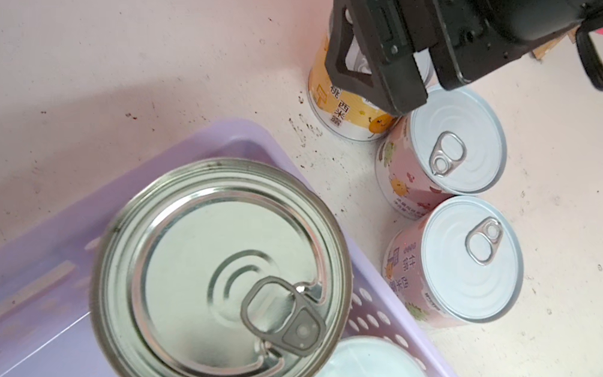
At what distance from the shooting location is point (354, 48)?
0.21 m

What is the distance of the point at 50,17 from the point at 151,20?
0.05 metres

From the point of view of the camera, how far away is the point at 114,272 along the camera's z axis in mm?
144

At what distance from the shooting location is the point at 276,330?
5.82 inches

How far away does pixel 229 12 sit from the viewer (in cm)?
31.6

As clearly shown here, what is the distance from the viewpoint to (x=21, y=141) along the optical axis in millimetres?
262

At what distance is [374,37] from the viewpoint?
18.0cm

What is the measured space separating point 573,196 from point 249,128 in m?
0.31

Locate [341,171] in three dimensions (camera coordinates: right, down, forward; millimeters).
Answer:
(31, -11, 294)

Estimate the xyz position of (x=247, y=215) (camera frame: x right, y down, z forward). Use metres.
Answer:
(-0.018, 0.010, 0.158)

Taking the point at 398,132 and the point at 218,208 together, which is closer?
the point at 218,208

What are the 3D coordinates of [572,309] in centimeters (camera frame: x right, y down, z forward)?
(22.9, 9.5, 29.6)

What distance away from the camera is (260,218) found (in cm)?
15.8

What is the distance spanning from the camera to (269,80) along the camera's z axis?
1.003 ft

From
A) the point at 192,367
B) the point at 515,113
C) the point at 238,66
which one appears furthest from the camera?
the point at 515,113

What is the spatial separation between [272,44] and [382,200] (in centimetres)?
13.3

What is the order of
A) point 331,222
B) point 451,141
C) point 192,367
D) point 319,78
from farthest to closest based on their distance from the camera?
point 319,78, point 451,141, point 331,222, point 192,367

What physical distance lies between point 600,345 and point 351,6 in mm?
324

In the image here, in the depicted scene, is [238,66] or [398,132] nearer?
[398,132]

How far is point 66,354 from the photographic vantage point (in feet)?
0.75

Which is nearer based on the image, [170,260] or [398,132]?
[170,260]

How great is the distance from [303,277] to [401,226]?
0.15m

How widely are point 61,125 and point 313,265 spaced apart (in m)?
0.19
